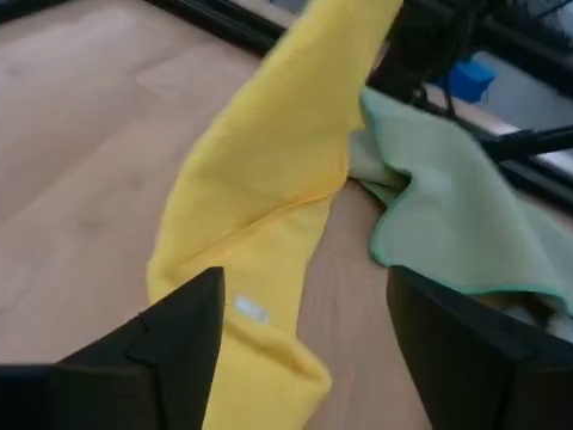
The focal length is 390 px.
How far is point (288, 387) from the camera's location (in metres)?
0.193

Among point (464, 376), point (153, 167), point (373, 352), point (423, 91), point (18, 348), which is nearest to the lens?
point (464, 376)

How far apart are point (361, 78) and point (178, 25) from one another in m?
0.332

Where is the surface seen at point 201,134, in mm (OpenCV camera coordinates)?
(-76, -72, 342)

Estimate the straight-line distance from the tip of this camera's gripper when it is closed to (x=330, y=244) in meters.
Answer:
0.203

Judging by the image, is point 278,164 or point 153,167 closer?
point 278,164

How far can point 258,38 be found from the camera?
468mm

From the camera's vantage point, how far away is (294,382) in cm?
19.5

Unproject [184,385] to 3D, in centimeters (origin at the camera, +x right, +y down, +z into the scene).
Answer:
(-1.9, 3.2, 7.1)

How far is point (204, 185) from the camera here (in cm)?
20.5

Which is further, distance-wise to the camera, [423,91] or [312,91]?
[423,91]

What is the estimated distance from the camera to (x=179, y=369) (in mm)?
69

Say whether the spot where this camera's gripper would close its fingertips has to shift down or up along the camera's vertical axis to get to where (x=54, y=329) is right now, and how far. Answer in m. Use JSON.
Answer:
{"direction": "down", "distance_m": 0.041}

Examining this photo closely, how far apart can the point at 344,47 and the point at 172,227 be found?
12.8 centimetres

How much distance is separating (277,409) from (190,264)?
8.7 centimetres

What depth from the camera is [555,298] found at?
29.6 cm

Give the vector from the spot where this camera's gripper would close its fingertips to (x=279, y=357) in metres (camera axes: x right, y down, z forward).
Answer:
(-0.010, 0.053, 0.088)

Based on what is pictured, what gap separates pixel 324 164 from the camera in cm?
24.0

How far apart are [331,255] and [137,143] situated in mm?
178

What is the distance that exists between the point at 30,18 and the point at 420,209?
0.409 meters

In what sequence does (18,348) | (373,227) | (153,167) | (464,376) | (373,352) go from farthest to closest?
1. (373,227)
2. (153,167)
3. (373,352)
4. (18,348)
5. (464,376)

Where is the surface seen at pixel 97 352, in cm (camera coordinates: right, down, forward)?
(-3.0, 2.2, 5.9)

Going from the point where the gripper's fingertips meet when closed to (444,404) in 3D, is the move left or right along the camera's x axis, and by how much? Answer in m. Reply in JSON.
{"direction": "right", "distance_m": 0.026}

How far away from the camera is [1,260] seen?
211 millimetres

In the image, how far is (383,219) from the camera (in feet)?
1.077

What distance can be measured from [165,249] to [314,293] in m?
0.115

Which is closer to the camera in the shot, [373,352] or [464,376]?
[464,376]
